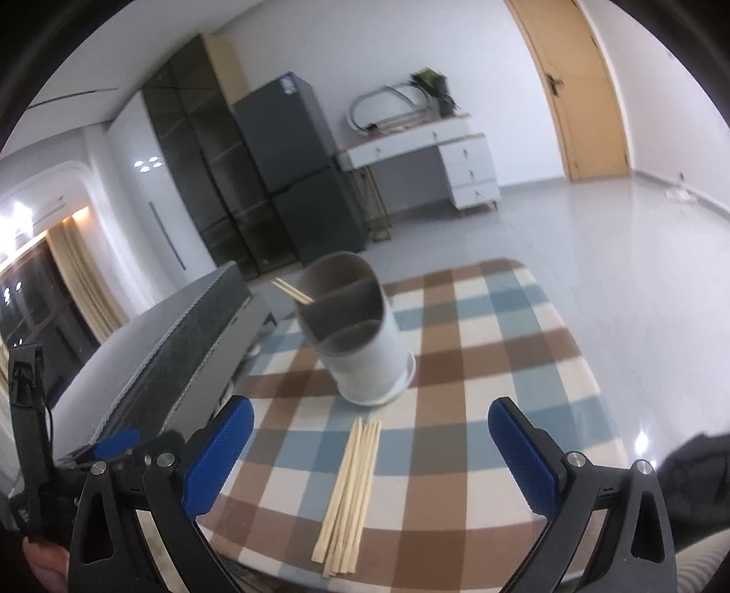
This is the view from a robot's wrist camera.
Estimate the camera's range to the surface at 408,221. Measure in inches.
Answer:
85.3 inches.
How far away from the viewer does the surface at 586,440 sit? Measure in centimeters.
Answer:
20.8 centimeters.
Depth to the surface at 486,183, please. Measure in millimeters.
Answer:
1645 millimeters.
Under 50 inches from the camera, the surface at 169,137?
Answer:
No.
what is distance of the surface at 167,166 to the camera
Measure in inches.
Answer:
65.1 inches.
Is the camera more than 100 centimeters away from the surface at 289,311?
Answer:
Yes.
